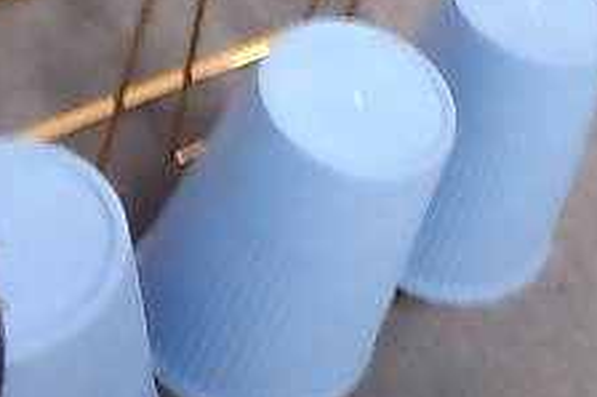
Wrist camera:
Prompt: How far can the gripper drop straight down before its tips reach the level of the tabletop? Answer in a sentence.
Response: The drop is 292mm.

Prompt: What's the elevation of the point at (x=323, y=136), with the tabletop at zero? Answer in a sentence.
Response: Its height is 152mm.

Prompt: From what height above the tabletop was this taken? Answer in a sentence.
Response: It's 396mm up.

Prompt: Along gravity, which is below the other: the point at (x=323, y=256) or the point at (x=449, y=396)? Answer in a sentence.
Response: It's the point at (x=449, y=396).

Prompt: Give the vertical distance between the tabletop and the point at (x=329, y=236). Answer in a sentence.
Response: Its height is 126mm.

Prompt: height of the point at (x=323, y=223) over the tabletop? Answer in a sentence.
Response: It's 131mm up.

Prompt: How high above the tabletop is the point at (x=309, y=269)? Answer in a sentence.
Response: Its height is 111mm.

